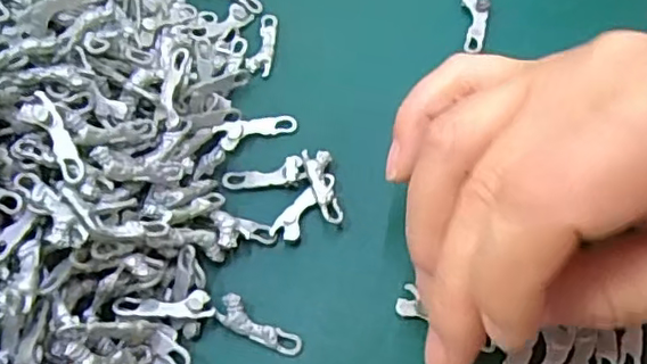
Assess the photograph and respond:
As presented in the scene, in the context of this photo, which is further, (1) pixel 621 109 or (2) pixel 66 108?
(2) pixel 66 108

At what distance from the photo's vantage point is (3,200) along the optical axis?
196mm

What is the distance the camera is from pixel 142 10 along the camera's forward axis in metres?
0.244

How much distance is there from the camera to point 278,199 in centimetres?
23.1

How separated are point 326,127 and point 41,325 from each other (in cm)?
11.3

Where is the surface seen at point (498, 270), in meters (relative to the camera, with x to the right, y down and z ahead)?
(0.037, 0.019, 0.148)

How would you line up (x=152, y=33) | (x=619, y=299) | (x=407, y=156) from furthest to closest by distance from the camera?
1. (x=152, y=33)
2. (x=407, y=156)
3. (x=619, y=299)

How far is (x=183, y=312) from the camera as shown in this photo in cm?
20.4

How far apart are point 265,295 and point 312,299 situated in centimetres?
1.5

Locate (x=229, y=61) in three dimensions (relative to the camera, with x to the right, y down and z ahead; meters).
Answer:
(-0.034, -0.043, 0.249)

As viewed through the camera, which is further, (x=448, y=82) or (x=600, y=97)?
(x=448, y=82)

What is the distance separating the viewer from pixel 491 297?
0.152 m

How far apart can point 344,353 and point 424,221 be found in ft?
0.172

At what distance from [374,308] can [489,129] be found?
70 mm

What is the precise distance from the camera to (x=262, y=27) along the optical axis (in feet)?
0.854

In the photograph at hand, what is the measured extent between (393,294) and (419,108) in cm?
5.8

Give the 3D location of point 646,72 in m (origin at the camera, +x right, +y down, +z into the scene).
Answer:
(0.070, -0.024, 0.149)

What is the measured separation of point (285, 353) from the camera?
20.7cm

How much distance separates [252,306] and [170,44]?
94 millimetres

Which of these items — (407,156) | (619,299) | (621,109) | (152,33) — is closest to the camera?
(621,109)

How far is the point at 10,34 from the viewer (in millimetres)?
211

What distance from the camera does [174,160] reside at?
221 mm

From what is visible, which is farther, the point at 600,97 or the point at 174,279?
the point at 174,279
